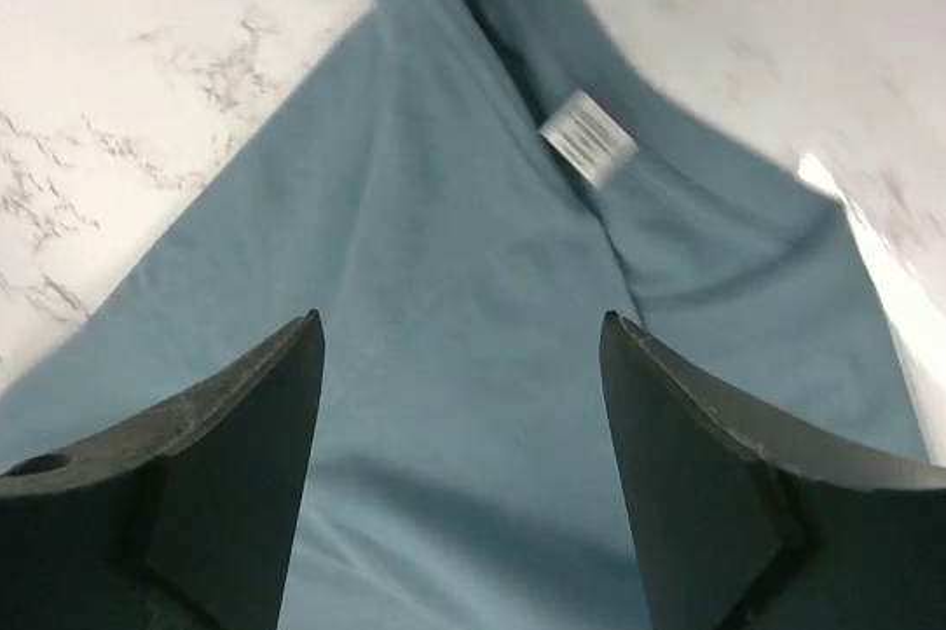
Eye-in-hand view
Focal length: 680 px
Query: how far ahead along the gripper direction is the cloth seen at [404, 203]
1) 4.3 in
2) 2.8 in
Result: 1)
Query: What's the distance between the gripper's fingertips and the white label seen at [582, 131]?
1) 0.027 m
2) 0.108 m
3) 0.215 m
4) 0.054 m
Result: 2)
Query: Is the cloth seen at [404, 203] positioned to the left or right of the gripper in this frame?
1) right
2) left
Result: 2)
